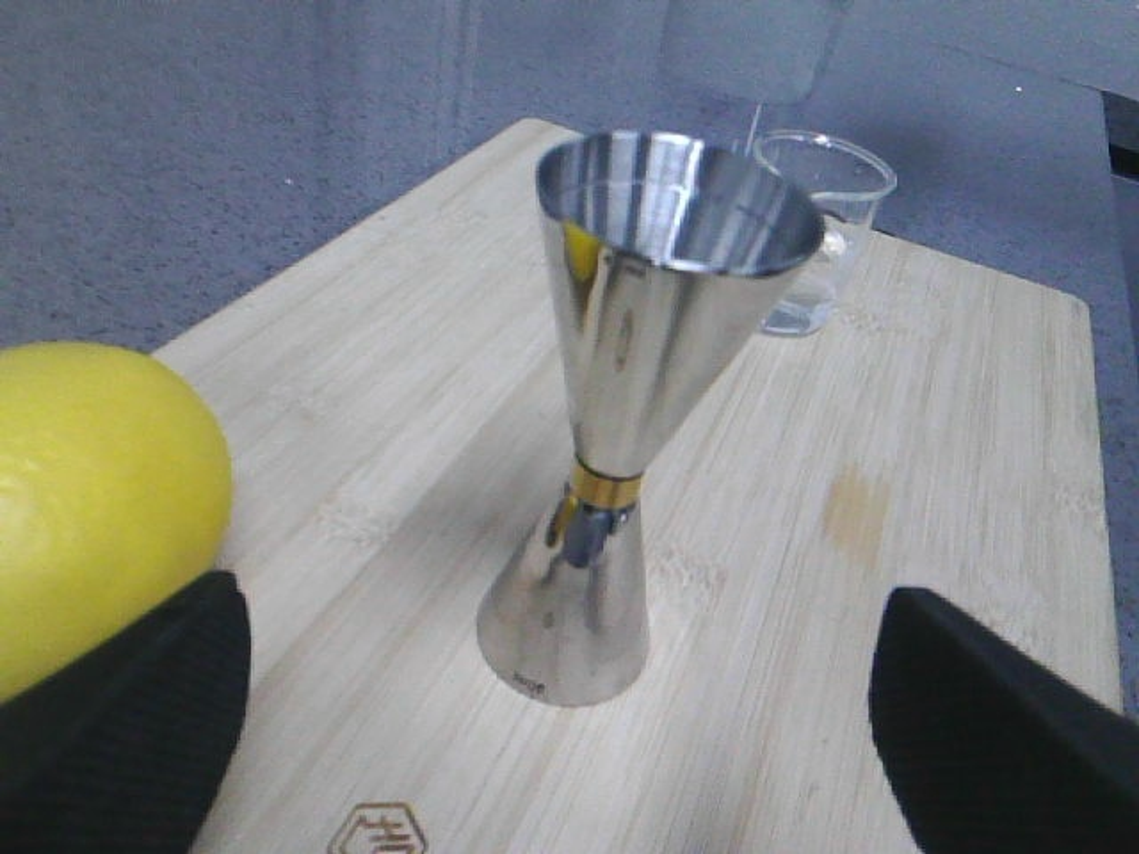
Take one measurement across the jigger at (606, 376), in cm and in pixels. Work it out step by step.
True size: about 12.1 cm
Opposite edges: (487, 663), (704, 144)
Size in pixels = sqrt((704 - 487)^2 + (663 - 144)^2) = 563 px
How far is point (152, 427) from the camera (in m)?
0.167
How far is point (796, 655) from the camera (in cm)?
21.5
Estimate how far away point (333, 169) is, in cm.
41.0
